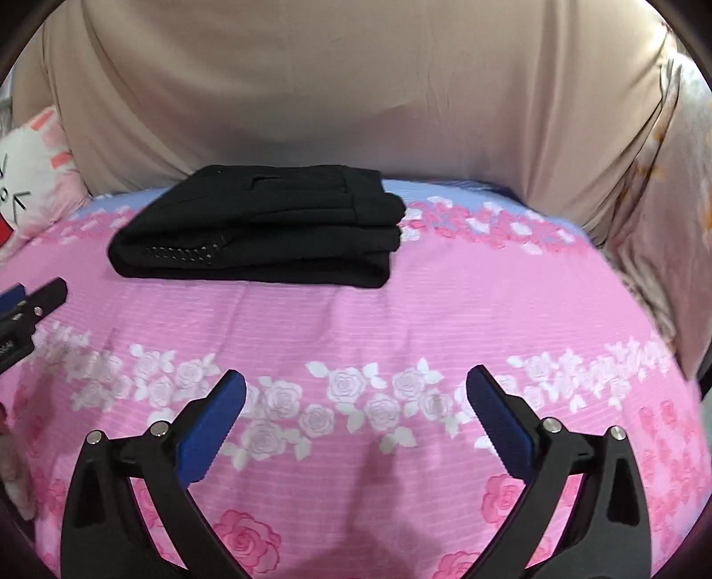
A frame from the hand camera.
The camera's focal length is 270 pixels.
How far back from the lens is the surface at 481,314? No need to be exact. Say it as you would aloud. twenty-two centimetres
So how far away from us is the surface at 391,117 in this picture? No need to be exact. Say it as you would aloud. thirty-four centimetres
is the camera less than 10 centimetres away from the surface at 363,247 no
What's the distance between the surface at 481,314 and the surface at 311,509? No need to be exact. Say it as you would aloud. twenty centimetres
Which of the two, the surface at 261,297 or the surface at 311,509, is further from the camera? the surface at 261,297
How far off is the surface at 245,482 from whoever took this picture? No need to be exact. Say it as you would aloud. eleven centimetres
